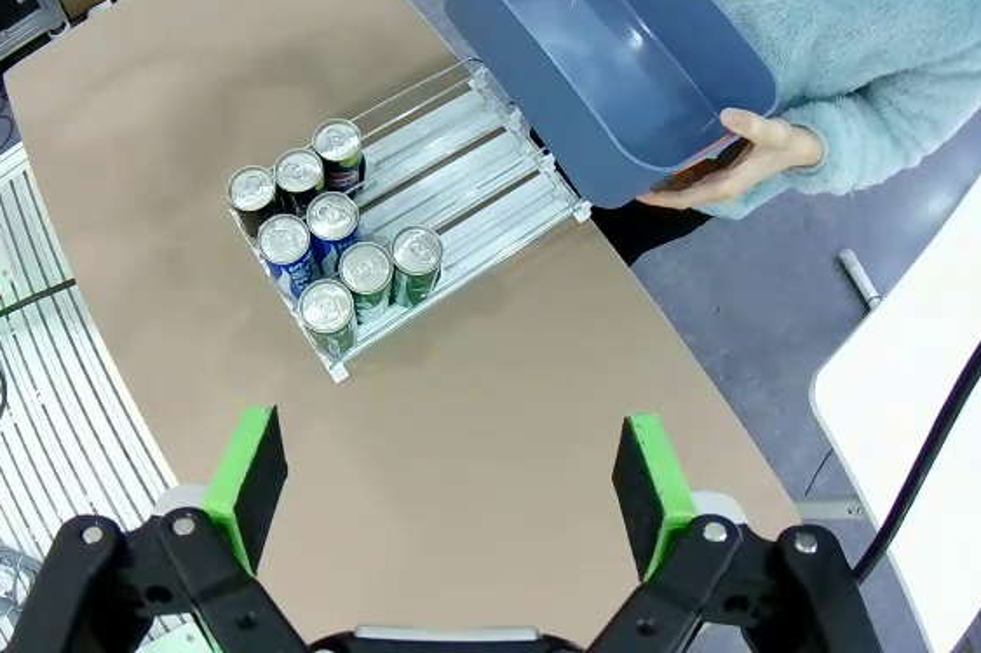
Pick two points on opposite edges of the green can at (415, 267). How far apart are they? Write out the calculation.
True size ~ 4.3 cm
Edges: (394, 267), (439, 267)
Apparent size = 439 - 394 = 45 px
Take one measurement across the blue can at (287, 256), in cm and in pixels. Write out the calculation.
True size ~ 4.6 cm
Edges: (268, 265), (311, 246)
Apparent size = sqrt((311 - 268)**2 + (265 - 246)**2) = 47 px
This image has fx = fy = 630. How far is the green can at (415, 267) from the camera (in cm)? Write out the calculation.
Distance from the camera = focal length * true size / apparent size = 630 * 4.3 / 45 = 60.2 cm
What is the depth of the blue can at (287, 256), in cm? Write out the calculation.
Distance from the camera = focal length * true size / apparent size = 630 * 4.6 / 47 = 61.7 cm
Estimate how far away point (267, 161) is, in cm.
77.8
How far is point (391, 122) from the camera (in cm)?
80.9
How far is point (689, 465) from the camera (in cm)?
69.1
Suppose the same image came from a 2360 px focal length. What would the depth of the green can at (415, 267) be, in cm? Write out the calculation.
Distance from the camera = focal length * true size / apparent size = 2360 * 4.3 / 45 = 225.5 cm
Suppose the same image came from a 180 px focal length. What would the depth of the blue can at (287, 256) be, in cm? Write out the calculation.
Distance from the camera = focal length * true size / apparent size = 180 * 4.6 / 47 = 17.6 cm
